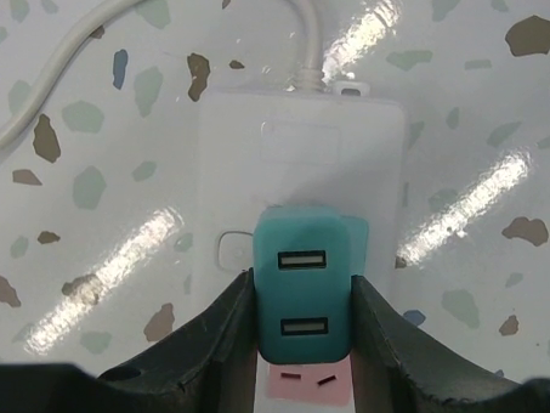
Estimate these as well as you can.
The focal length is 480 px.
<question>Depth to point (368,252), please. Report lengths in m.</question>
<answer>The camera is 0.178 metres from point (368,252).</answer>
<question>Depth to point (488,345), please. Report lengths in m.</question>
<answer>The camera is 0.204 metres from point (488,345).</answer>
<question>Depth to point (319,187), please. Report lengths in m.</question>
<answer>The camera is 0.176 metres from point (319,187).</answer>
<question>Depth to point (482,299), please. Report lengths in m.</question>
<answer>The camera is 0.202 metres from point (482,299).</answer>
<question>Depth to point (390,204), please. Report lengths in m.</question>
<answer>The camera is 0.176 metres from point (390,204).</answer>
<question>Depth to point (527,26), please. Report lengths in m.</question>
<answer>The camera is 0.189 metres from point (527,26).</answer>
